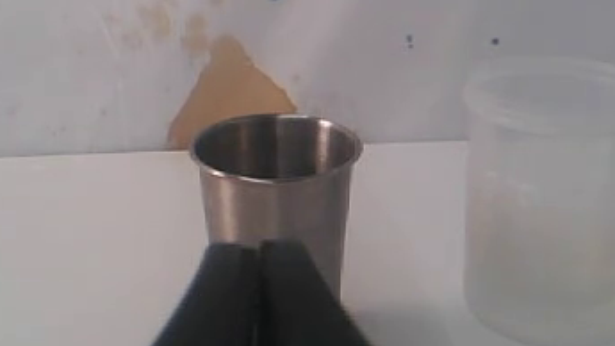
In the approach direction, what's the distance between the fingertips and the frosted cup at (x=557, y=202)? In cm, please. 28.9 centimeters
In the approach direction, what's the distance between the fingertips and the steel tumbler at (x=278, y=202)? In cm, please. 25.4 centimeters
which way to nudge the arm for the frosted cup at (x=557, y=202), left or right right
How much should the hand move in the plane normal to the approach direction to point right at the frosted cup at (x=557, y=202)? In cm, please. right: 15.7 centimeters / down: 15.2 centimeters
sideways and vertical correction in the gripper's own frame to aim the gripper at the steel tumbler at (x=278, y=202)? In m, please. right: 0.016 meters / down: 0.132 meters
